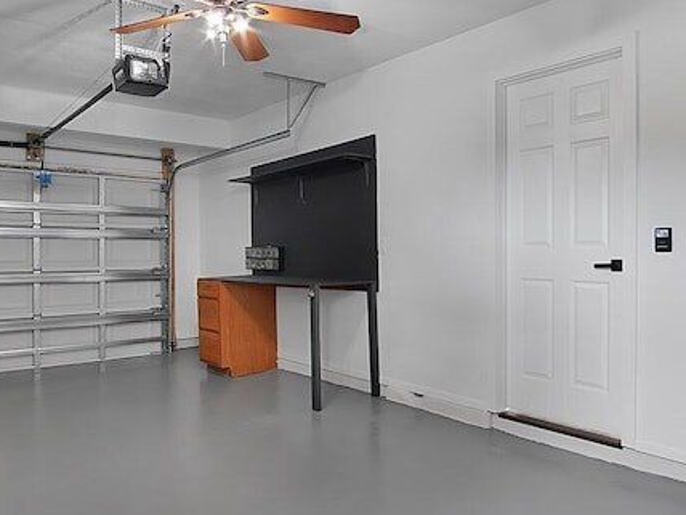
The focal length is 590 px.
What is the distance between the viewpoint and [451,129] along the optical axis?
4.11 m

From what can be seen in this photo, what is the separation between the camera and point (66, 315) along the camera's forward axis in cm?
606

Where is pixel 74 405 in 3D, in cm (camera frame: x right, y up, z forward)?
(-202, -111, 439)

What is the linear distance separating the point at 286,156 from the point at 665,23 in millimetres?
3478

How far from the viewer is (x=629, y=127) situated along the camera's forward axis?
3.15 meters

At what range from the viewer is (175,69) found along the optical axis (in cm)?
479

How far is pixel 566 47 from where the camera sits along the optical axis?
11.3 feet

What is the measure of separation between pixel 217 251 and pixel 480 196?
3728 mm

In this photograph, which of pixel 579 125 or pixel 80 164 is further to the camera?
pixel 80 164

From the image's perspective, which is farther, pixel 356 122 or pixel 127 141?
pixel 127 141

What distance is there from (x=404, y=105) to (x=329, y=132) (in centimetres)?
94

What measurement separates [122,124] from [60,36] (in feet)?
6.10

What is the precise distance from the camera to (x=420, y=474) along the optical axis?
302 centimetres

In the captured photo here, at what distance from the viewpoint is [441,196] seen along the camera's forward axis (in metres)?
4.19

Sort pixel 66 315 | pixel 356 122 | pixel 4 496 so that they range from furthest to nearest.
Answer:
pixel 66 315 → pixel 356 122 → pixel 4 496

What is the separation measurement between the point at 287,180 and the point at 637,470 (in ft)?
12.4

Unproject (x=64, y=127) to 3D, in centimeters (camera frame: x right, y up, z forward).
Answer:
(-264, 123, 556)

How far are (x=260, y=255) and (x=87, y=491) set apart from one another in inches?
128

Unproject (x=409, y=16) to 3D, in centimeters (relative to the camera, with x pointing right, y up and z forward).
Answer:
(41, 151, 374)

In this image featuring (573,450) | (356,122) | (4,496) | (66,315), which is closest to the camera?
(4,496)

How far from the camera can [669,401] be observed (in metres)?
3.02

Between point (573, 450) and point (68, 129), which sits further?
point (68, 129)

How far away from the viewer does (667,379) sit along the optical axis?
302 centimetres
